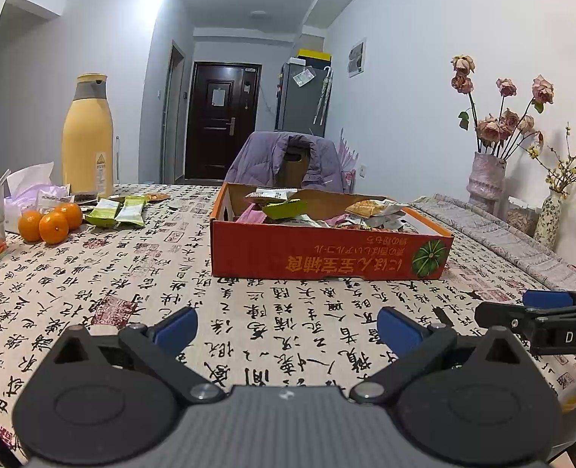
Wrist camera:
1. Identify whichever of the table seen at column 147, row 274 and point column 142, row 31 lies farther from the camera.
point column 142, row 31
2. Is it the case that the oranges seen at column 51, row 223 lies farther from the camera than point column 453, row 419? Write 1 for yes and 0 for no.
1
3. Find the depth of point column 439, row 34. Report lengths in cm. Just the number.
103.7
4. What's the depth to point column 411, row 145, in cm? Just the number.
143.0
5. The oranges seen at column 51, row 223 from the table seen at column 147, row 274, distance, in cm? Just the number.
19.9
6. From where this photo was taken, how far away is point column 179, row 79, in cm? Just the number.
345.9
